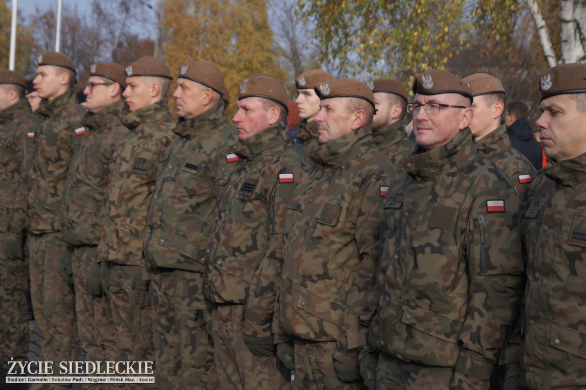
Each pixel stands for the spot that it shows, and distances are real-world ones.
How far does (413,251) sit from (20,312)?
17.8ft

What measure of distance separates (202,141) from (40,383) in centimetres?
316

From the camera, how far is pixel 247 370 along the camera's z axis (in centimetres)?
383

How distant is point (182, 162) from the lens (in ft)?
15.0

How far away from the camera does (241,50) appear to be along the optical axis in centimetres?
3675

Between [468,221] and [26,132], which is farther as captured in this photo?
[26,132]

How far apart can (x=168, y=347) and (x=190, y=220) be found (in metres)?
0.97

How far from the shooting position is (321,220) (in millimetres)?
3297

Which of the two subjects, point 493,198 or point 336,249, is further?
point 336,249

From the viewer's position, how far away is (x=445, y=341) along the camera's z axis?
8.54 feet

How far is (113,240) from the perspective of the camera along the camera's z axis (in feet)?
16.4

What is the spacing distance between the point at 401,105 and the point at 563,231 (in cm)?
331

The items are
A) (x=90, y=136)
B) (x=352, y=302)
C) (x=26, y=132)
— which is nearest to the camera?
(x=352, y=302)

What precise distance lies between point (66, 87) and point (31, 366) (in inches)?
117

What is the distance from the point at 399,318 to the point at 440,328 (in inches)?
7.6

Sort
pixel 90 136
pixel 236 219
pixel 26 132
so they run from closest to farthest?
pixel 236 219 < pixel 90 136 < pixel 26 132

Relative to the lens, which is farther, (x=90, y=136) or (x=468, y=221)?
(x=90, y=136)

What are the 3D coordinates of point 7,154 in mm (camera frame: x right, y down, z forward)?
(-3323, -466, 7148)

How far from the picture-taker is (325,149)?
3.43 metres

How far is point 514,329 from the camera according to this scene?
257cm

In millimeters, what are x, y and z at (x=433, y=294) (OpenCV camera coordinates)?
(606, 430, 2654)

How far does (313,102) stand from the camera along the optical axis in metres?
5.24

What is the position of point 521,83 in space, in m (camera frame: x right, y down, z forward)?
(10.25, -4.99, 27.64)
